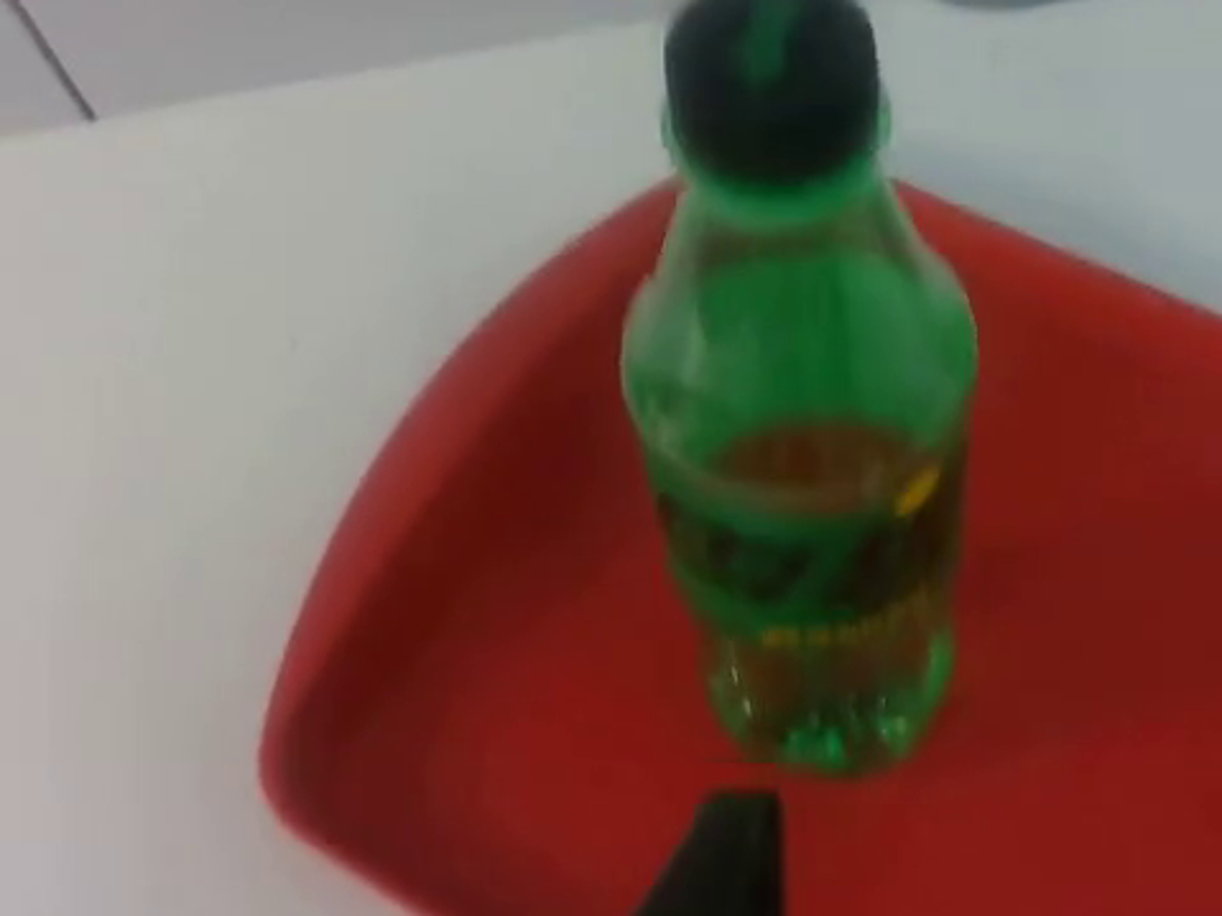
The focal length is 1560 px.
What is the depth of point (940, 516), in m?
0.29
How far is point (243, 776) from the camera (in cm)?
41.0
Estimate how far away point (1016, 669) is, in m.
0.42
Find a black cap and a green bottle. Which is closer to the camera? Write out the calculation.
Black cap: at (769, 54), depth ~ 20.6 cm
Green bottle: at (797, 332), depth ~ 24.7 cm
Depths: 20.6 < 24.7
Closer: black cap
